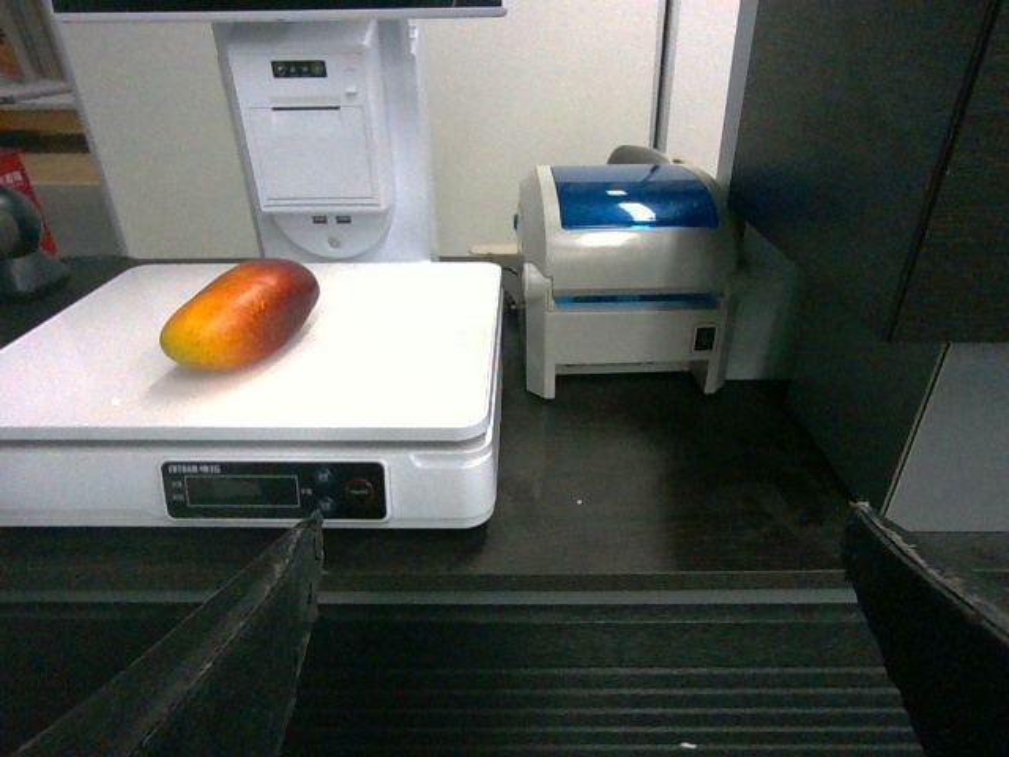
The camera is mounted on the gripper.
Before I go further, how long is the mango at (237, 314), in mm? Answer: About 108 millimetres.
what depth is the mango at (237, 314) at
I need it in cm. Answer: About 39.4 centimetres.
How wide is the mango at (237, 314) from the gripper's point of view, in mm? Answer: About 61 millimetres.
